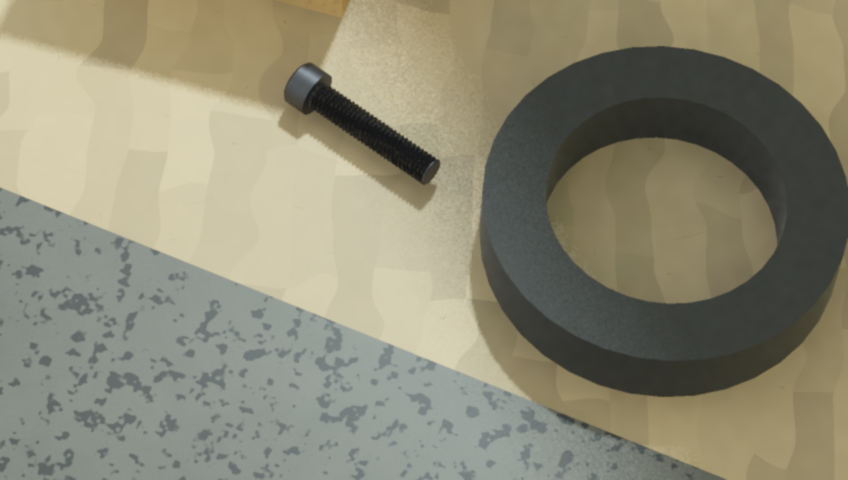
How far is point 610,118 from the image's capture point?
88.7 cm

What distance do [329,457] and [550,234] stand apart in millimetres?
98

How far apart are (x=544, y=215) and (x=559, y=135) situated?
0.03 m

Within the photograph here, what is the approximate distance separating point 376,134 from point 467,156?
3.2 cm

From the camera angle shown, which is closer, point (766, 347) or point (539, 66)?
point (766, 347)

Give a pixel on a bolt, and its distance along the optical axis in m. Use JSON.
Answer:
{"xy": [357, 122], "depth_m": 0.890}

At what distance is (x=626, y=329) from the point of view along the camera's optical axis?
2.754ft

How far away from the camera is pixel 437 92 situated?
91.1cm

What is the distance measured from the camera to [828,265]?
0.85 m

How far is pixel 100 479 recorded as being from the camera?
0.84 m

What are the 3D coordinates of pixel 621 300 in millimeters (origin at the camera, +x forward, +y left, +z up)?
(845, -61, -19)

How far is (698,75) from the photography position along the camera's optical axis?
88.8 centimetres

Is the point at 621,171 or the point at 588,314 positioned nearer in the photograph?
the point at 588,314

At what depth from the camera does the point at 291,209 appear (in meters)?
0.89

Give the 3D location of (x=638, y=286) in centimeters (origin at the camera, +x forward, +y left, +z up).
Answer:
(87.5, -6.8, -1.5)

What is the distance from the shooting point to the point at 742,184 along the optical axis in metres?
0.90

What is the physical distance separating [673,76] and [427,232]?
0.309 feet
